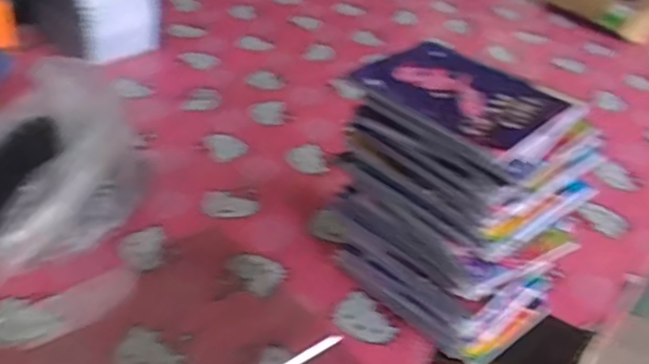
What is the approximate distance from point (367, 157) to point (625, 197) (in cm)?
61.6

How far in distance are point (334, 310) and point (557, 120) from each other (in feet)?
1.15

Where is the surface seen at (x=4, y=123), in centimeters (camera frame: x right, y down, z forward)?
(-44.7, -8.1, 86.5)

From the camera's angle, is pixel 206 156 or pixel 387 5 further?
pixel 387 5

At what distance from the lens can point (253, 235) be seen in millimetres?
877

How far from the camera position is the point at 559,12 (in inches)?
73.70

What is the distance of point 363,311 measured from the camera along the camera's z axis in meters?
0.79

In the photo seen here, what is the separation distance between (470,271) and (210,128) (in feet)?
1.95

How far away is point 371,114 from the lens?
675 millimetres

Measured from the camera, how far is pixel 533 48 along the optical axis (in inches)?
64.25

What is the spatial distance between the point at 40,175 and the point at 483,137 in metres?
0.52

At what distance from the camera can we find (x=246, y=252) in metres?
0.85

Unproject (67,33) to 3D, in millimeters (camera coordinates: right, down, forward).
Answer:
(-541, -313, 1306)

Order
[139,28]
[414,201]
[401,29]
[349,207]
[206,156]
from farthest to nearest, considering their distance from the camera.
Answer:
1. [401,29]
2. [139,28]
3. [206,156]
4. [349,207]
5. [414,201]

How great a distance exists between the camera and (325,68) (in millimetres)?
1389

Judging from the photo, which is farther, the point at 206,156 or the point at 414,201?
the point at 206,156

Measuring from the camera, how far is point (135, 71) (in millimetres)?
1287

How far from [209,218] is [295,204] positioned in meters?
0.13

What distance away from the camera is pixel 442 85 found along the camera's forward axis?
68.2 centimetres

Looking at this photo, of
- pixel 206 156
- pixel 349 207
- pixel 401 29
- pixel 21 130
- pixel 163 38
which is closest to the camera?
pixel 349 207

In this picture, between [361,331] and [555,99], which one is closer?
[555,99]

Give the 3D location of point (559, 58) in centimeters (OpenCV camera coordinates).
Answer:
(58.3, -30.9, 158.4)

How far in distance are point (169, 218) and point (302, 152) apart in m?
0.26
